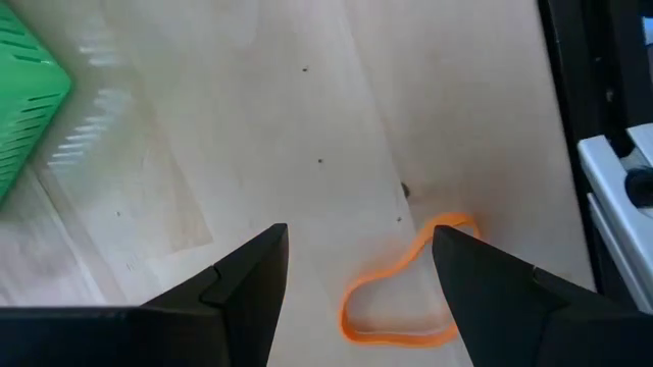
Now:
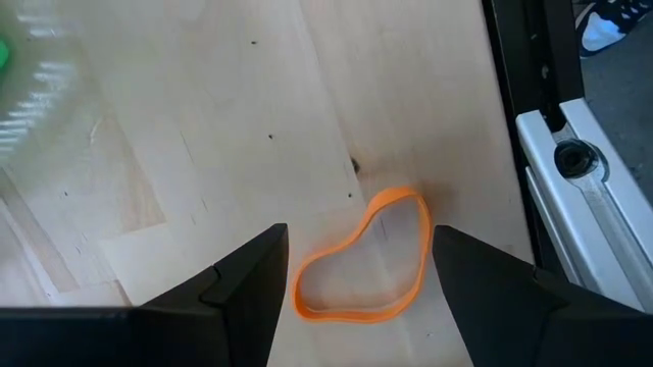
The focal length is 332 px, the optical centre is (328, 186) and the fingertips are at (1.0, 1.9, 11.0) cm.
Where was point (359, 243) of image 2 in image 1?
[409, 268]
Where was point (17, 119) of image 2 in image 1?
[75, 143]
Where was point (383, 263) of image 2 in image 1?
[432, 288]
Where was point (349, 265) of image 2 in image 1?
[398, 290]
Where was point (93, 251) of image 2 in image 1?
[143, 268]
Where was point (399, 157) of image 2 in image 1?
[452, 183]
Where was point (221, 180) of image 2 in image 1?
[268, 203]
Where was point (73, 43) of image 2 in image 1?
[130, 74]
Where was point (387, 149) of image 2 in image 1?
[439, 175]
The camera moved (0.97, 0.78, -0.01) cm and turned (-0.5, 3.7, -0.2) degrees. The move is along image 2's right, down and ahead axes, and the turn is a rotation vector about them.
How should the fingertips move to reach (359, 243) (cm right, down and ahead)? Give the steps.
Match in image 1: (409, 268)
Lens distortion: small
Corrected for the turn = (409, 268) rotated by (0.5, -3.7, 0.2) degrees = (386, 264)
Disparity in x = 386 − 359 = 27 px
Pixels from centre = 386 − 328 = 58 px
Depth = (focal length × move right − pixels from centre × move ahead) / disparity = (332 × 0.97 − 58 × (-0.01)) / 27 = (322.04 − (-0.58)) / 27 = 322.62 / 27 = 11.9 cm
Right of the camera = (x − centre x) × depth / focal length = (359 − 328) × 11.9 / 332 = 1.1 cm
Down from the camera = (y − centre y) × depth / focal length = (243 − 186) × 11.9 / 332 = 2.0 cm
From the fingertips = (right, down, depth) − fingertips = (1.1, 2.0, 11.9) − (1.0, 1.9, 11.0) = (0.1, 0.1, 0.9) cm
If I closed now, would that point be between the fingertips? maybe
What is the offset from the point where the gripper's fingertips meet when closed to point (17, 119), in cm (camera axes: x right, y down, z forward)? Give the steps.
Match in image 1: (75, 143)
Lens distortion: small
Corrected for the turn = (75, 143) rotated by (0.5, -3.7, 0.2) degrees = (39, 137)
Disparity in x = 39 − 17 = 22 px
Pixels from centre = 39 − 328 = -289 px
Depth = (focal length × move right − pixels from centre × move ahead) / disparity = (332 × 0.97 − (-289) × (-0.01)) / 22 = (322.04 − 2.89) / 22 = 319.15 / 22 = 14.5 cm
Right of the camera ≈ -13.8 cm
Down from the camera ≈ -2.9 cm
From the fingertips = (right, down, depth) − fingertips = (-13.8, -2.9, 14.5) − (1.0, 1.9, 11.0) = (-14.8, -4.8, 3.5) cm
If I closed now, would that point be between the fingertips? no
